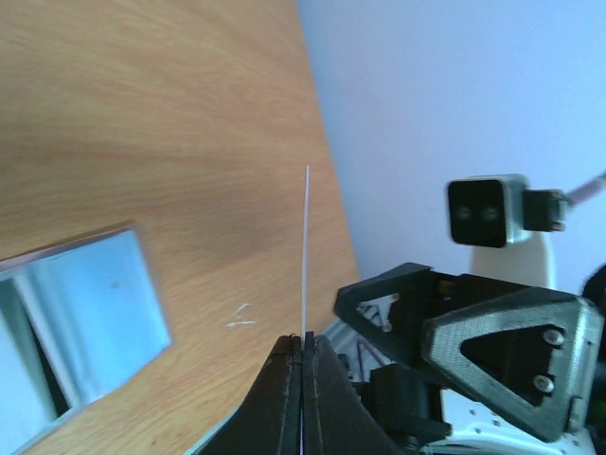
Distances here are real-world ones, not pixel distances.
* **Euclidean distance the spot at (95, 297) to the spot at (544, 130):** 26.1 inches
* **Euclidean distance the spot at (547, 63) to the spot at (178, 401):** 27.2 inches
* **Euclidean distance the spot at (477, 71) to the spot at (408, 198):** 9.6 inches
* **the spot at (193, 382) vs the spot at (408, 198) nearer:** the spot at (193, 382)
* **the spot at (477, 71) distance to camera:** 24.6 inches
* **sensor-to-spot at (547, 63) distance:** 22.8 inches
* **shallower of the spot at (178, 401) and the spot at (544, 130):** the spot at (178, 401)
